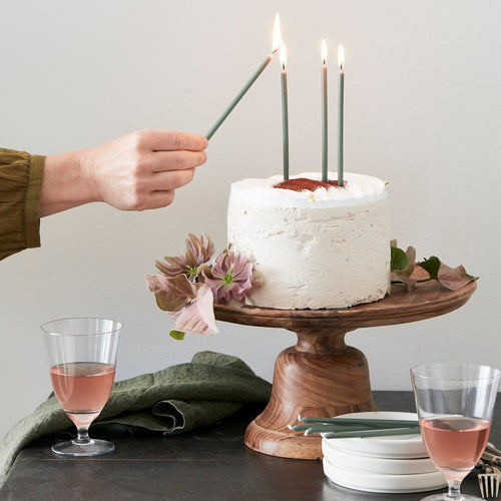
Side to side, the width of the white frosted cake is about 0.16 m.
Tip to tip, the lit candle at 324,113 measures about 0.14 m.
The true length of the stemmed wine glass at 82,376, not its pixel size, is 0.13 m.
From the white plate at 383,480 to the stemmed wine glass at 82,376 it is 0.30 m.
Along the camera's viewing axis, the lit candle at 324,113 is 1.29 m out.
